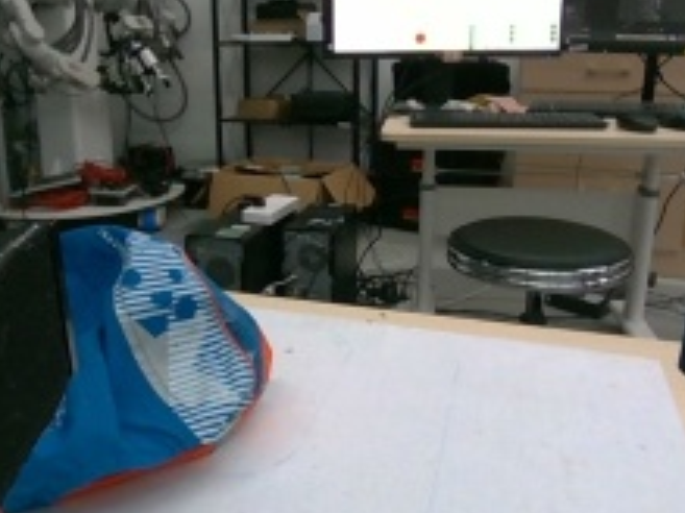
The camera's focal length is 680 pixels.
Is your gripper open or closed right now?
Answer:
It looks open, with dark parts at the far left and right edges of the view.
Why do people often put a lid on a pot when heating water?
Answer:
A lid keeps the heat in, so the water boils sooner.
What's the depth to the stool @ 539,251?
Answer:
3.9 feet
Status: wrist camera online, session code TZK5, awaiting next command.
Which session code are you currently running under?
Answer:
TZK5
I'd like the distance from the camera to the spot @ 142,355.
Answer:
1.1 feet
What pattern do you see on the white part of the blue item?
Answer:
Thin blue and white stripes with some blue patches
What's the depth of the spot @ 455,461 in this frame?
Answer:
1.2 feet
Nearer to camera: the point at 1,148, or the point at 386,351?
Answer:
The point at 386,351
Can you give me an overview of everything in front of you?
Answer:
I'm looking over a table with a white surface and a pale wooden edge, with a blue, white and orange item on the left. Behind it are a round black stool, a desk with a monitor and keyboard, and some computer towers on the floor. There's also a dark shelving unit, a cardboard box and some robotic equipment in the background.
